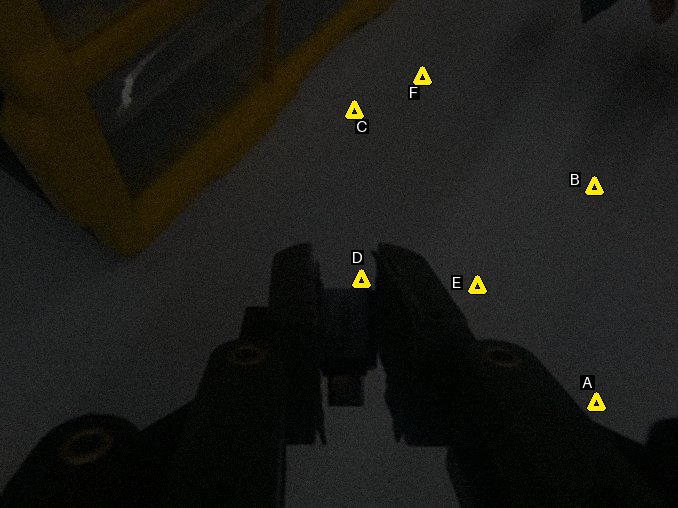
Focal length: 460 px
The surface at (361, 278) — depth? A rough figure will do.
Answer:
around 260 mm
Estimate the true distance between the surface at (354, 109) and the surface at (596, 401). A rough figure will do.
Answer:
around 226 mm
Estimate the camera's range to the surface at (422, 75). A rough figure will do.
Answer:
around 342 mm
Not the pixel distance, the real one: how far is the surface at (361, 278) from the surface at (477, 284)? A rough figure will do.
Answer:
around 68 mm
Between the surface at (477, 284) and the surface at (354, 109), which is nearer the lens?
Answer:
the surface at (477, 284)
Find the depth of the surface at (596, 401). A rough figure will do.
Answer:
around 252 mm
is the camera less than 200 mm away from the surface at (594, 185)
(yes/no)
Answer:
no
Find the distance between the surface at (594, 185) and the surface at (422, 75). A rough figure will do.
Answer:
around 140 mm
